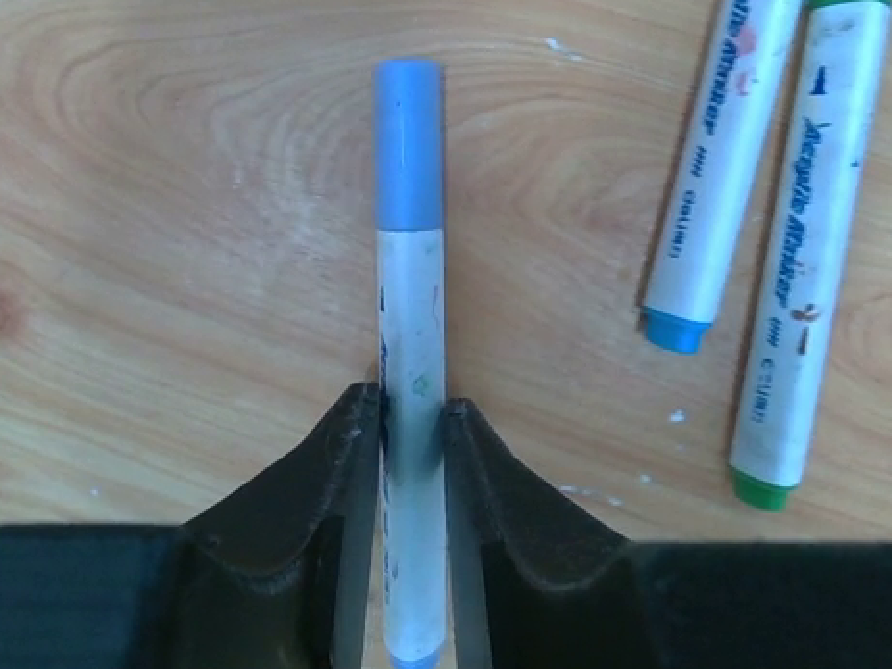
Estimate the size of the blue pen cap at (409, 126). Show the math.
True size: about 3.0 cm
Edges: (409, 58), (409, 229)
Size in pixels = 229 - 58 = 171 px
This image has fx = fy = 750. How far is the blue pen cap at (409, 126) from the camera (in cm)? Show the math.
Depth = focal length * true size / size in pixels = 750 * 3.0 / 171 = 13.2 cm
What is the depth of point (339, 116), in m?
0.144
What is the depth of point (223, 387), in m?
0.155
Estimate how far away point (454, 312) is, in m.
0.149
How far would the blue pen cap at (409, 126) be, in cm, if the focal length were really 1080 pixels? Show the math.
Depth = focal length * true size / size in pixels = 1080 * 3.0 / 171 = 18.9 cm
